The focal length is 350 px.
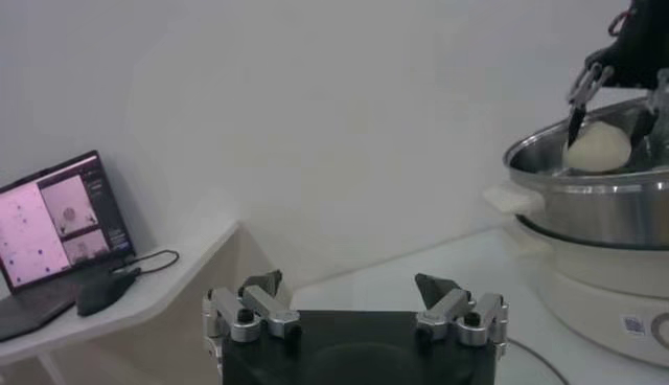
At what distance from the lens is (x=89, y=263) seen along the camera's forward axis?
0.780 metres

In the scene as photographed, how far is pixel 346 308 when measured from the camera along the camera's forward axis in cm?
65.9

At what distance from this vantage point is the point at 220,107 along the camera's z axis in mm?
714

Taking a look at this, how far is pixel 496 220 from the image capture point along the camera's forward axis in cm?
73.1

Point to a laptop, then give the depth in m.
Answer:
[56, 221], 0.771 m

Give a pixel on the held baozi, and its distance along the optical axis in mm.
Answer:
(597, 149), 428 mm

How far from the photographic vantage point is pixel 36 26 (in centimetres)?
70.0

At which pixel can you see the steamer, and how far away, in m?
(596,210), 0.326 m

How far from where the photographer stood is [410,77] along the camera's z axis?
2.199 ft

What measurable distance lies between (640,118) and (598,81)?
114 mm

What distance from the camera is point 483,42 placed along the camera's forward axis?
644mm

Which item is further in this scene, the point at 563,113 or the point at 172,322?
the point at 172,322

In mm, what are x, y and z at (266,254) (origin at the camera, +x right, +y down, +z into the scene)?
(-162, 141, 796)

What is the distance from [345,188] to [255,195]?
0.654 feet

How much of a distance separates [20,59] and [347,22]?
0.692 m

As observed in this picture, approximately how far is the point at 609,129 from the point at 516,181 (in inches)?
5.90

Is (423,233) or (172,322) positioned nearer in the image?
(423,233)

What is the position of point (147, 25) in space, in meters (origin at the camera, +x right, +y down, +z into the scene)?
(-0.377, -0.336, 0.682)

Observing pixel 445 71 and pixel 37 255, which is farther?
pixel 37 255

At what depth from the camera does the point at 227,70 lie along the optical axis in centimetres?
69.4

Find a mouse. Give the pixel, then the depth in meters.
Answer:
(105, 291), 0.530 meters
